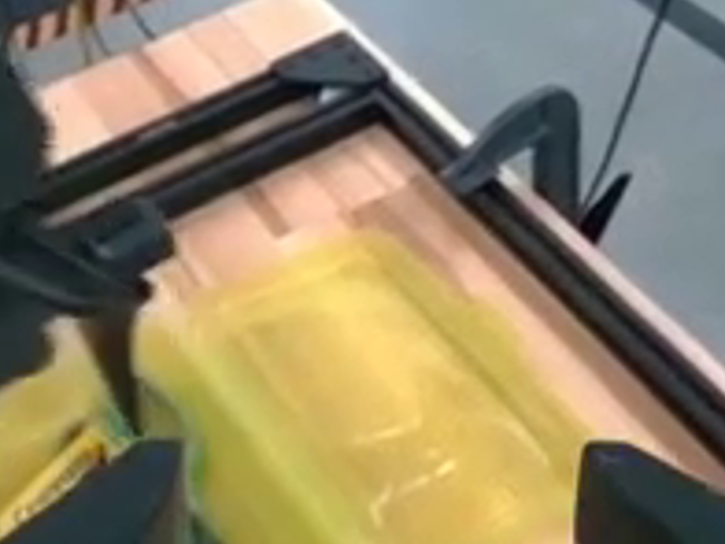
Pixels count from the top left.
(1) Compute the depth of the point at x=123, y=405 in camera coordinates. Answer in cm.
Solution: About 54.0 centimetres from the camera.
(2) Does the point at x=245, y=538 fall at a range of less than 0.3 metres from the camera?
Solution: no
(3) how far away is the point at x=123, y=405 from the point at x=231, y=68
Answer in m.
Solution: It comes to 0.380 metres.
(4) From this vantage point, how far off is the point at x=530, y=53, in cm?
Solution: Estimated at 225.1 centimetres.
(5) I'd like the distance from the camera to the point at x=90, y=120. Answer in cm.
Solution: The point at x=90, y=120 sits about 83.3 centimetres away.
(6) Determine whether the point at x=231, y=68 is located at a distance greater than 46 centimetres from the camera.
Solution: yes
